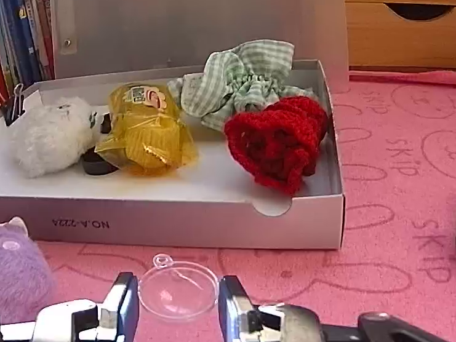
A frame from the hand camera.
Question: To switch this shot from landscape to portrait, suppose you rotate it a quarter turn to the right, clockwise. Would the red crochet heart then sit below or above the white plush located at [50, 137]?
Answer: below

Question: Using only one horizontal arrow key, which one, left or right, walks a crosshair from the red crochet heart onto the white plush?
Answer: left

